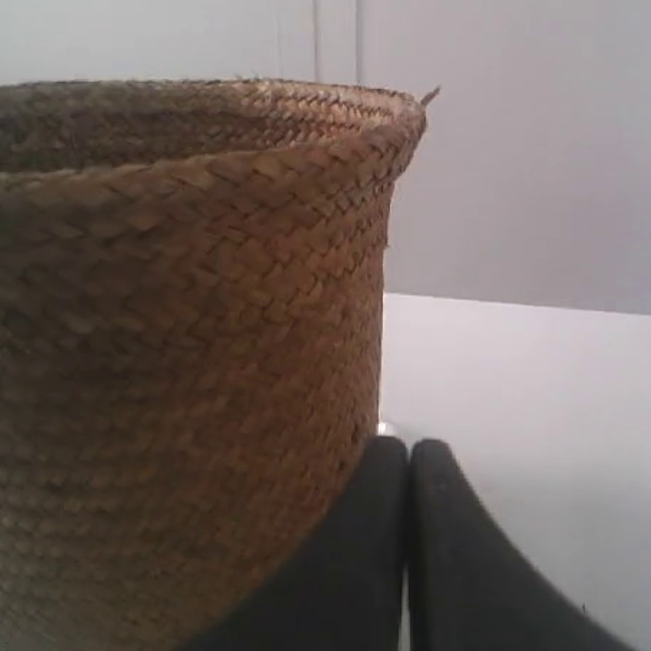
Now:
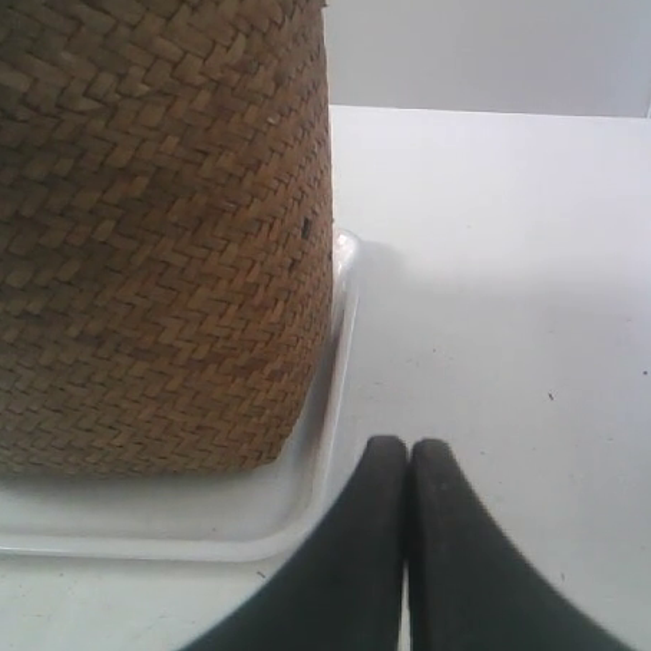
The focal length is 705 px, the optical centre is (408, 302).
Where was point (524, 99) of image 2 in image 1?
[559, 281]
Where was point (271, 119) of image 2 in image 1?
[336, 344]
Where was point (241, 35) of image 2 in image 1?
[319, 282]
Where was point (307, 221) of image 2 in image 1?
[357, 427]
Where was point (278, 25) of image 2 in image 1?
[350, 271]
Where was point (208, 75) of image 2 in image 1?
[290, 314]
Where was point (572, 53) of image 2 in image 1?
[606, 243]
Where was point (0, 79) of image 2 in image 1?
[122, 322]
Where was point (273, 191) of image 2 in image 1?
[330, 403]
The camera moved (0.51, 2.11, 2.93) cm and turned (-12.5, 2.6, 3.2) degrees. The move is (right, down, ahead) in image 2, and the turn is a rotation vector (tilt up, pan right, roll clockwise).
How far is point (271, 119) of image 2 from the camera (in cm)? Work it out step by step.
In image 1: (336, 344)
Lens distortion: small
Corrected for the turn = (336, 344) rotated by (12.5, -2.6, -3.2) degrees = (301, 194)
Shift in y = 194 - 119 = 75 px
Pixels from centre = 194 - 302 = -108 px
Depth = (focal length * move down - pixels from centre * move ahead) / shift = (705 * 2.11 - (-108) * 2.93) / 75 = (1487.55 - (-316.44)) / 75 = 1803.99 / 75 = 24.1 cm
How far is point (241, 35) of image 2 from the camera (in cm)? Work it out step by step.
In image 1: (319, 282)
Lens distortion: small
Corrected for the turn = (319, 282) rotated by (12.5, -2.6, -3.2) degrees = (278, 130)
Shift in y = 130 - 35 = 95 px
Pixels from centre = 130 - 302 = -172 px
Depth = (focal length * move down - pixels from centre * move ahead) / shift = (705 * 2.11 - (-172) * 2.93) / 95 = (1487.55 - (-503.96)) / 95 = 1991.51 / 95 = 21.0 cm
